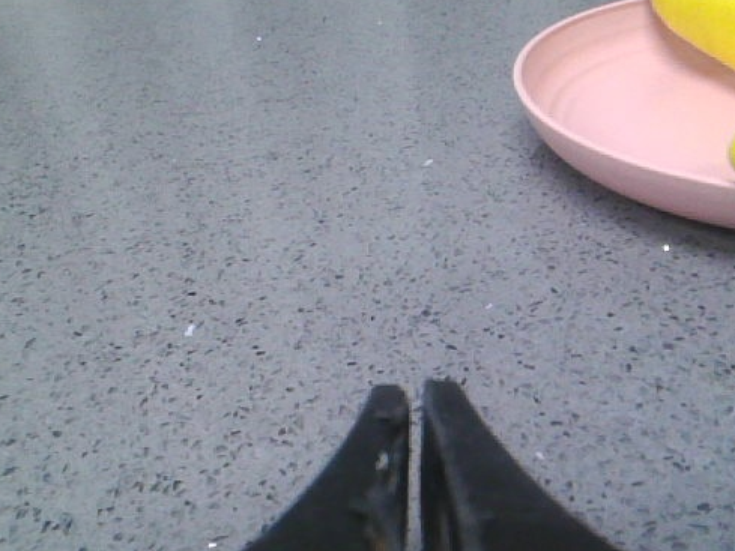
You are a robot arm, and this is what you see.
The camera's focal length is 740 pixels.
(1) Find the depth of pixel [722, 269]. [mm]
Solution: 221 millimeters
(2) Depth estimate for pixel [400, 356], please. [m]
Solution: 0.203 meters
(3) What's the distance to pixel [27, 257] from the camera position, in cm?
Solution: 26.5 centimeters
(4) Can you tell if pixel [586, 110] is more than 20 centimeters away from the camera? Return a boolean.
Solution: True
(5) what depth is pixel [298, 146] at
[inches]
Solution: 12.6 inches
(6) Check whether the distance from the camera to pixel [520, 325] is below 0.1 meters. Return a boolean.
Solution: False
